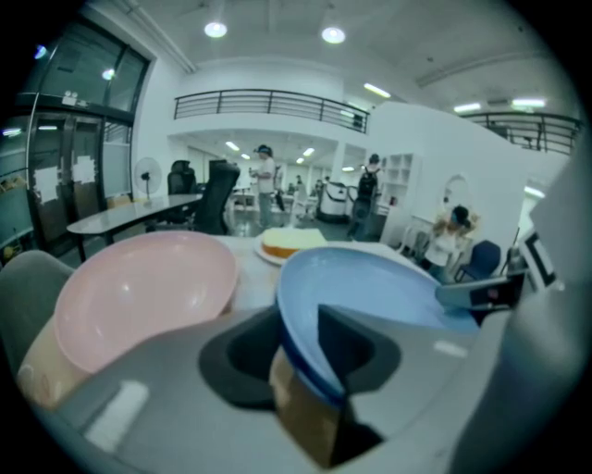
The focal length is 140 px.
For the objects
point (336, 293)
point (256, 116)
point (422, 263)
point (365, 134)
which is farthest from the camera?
point (365, 134)

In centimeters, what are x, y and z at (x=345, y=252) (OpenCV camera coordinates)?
(6.2, 1.9, 17.5)

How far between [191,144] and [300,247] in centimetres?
607.0

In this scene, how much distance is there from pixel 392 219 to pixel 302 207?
7.289ft

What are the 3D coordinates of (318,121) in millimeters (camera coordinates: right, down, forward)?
(569, -3224, 3176)

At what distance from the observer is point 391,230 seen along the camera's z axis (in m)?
2.418

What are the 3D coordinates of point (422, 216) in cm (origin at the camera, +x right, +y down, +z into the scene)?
(225.6, -39.8, 202.2)

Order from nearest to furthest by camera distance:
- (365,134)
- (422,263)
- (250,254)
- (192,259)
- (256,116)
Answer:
1. (192,259)
2. (250,254)
3. (422,263)
4. (256,116)
5. (365,134)

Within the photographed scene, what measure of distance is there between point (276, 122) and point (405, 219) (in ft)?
12.775

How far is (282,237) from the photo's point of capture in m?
0.282

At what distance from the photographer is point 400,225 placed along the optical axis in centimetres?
238.4

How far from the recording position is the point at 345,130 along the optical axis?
333.5cm

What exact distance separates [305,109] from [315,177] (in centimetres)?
324.8

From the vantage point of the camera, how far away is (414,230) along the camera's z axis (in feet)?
6.234

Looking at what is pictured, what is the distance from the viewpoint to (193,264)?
0.188 m

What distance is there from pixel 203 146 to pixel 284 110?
340.4 centimetres

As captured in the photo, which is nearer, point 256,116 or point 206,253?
point 206,253

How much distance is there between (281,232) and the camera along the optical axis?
0.304 metres

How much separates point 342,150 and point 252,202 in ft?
9.932

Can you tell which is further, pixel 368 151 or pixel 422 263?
pixel 368 151

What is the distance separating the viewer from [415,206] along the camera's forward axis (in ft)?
7.083

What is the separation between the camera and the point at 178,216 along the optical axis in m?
1.494
